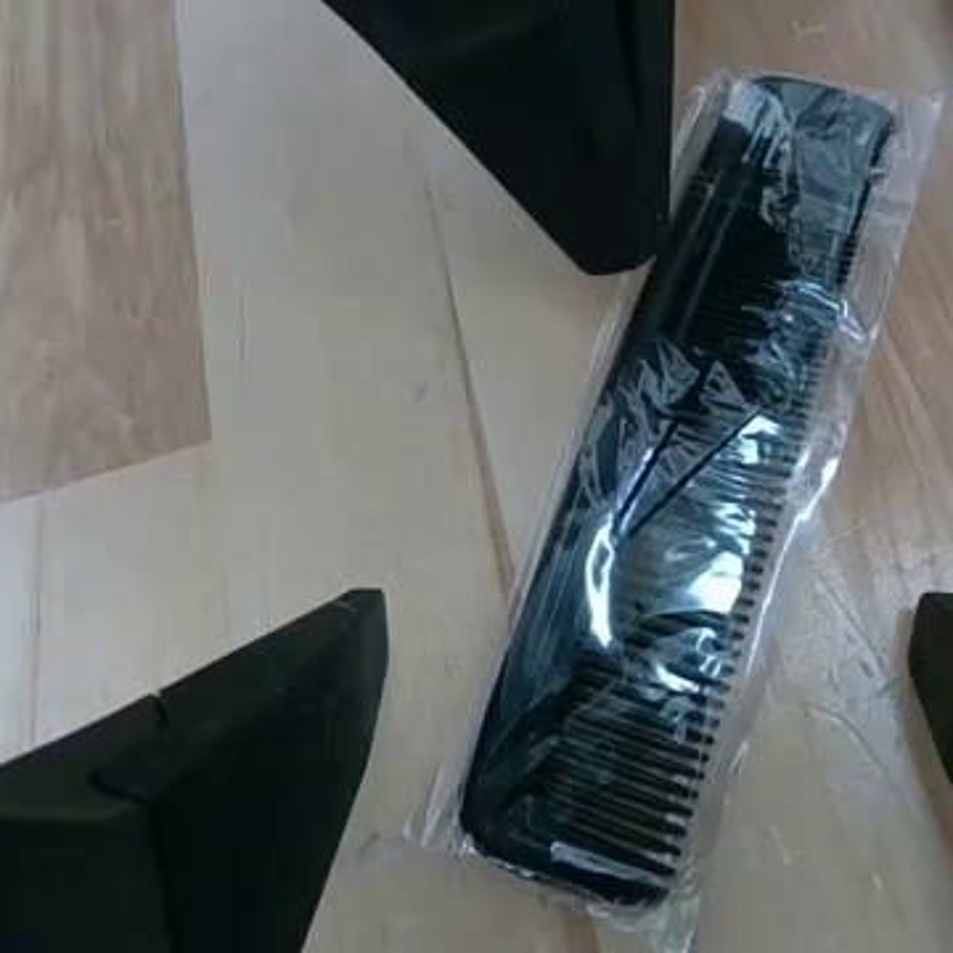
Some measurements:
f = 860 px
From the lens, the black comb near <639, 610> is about 11.7 centimeters away.
